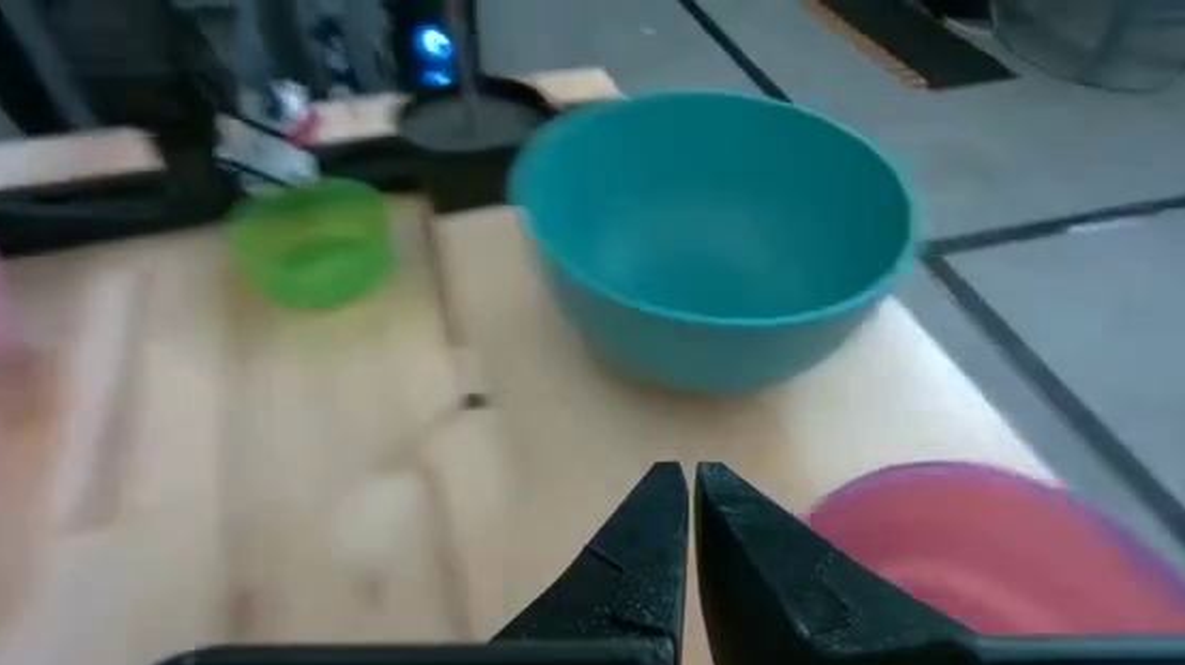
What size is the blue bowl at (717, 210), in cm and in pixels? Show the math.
Real size ≈ 13.8 cm
Opposite edges: (557, 301), (880, 155)
Size in pixels = sqrt((880 - 557)^2 + (301 - 155)^2) = 354 px
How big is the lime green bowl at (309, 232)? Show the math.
Real size ≈ 11.2 cm
Opposite edges: (237, 265), (387, 229)
Size in pixels = sqrt((387 - 237)^2 + (265 - 229)^2) = 154 px
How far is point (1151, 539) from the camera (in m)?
1.41
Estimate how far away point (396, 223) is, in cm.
60.0
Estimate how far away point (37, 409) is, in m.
0.45
